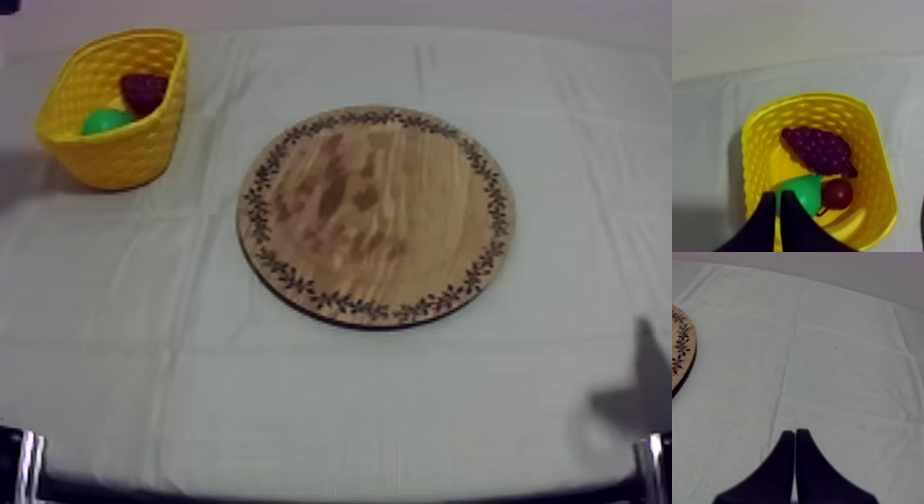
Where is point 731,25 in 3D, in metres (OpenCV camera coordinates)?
(-0.117, -0.182, 0.433)

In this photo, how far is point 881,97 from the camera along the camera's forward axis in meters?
0.51

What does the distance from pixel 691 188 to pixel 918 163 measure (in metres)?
0.42

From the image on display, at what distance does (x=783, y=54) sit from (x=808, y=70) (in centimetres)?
6.3

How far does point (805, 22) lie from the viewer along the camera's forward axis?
1.486 feet

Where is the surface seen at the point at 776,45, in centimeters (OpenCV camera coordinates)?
(-4.1, -16.0, 49.6)

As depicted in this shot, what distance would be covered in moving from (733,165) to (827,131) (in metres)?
0.18

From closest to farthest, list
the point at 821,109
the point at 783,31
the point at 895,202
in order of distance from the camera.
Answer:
the point at 895,202
the point at 821,109
the point at 783,31

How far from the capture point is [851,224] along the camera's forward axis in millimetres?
352

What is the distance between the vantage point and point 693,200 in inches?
16.76

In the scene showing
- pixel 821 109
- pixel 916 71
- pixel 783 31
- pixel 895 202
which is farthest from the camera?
pixel 916 71

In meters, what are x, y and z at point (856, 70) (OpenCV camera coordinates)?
(0.124, -0.117, 0.535)

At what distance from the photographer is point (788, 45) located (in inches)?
19.61

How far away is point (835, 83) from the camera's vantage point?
0.52 metres

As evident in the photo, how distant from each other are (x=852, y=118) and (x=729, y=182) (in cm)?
23.7

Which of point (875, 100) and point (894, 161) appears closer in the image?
point (894, 161)

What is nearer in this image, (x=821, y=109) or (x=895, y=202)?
(x=895, y=202)

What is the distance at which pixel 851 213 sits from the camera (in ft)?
1.26

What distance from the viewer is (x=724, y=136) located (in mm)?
476

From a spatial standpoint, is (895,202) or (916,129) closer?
(895,202)

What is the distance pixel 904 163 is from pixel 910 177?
0.093ft

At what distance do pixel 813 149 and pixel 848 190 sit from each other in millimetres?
86

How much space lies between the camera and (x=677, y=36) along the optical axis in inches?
16.77
